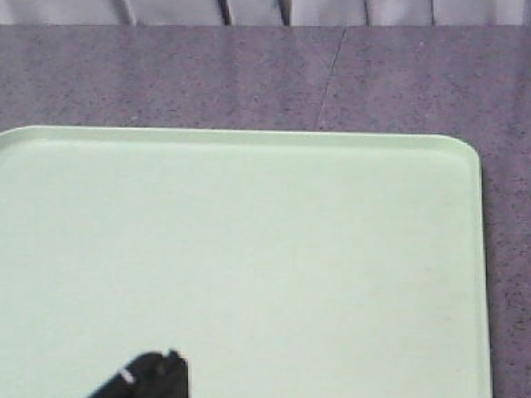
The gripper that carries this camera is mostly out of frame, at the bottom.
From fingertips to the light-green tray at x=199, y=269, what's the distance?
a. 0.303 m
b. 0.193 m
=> a
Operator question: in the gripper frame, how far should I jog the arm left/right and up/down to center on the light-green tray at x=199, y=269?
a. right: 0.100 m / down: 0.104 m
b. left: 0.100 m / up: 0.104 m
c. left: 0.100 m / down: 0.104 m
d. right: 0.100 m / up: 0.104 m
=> c
